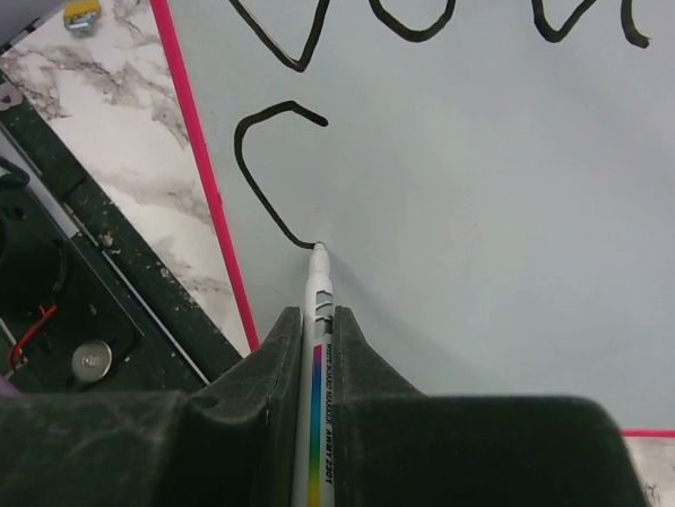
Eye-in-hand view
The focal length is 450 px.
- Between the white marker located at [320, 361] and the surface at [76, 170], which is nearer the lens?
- the white marker located at [320, 361]
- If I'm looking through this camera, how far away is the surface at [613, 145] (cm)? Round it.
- about 15 cm
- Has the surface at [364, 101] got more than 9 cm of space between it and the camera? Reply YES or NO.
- YES
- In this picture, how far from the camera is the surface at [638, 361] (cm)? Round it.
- about 21 cm
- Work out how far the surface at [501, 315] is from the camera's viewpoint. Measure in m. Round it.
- about 0.20 m
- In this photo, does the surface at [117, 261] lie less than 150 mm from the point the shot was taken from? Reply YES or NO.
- NO
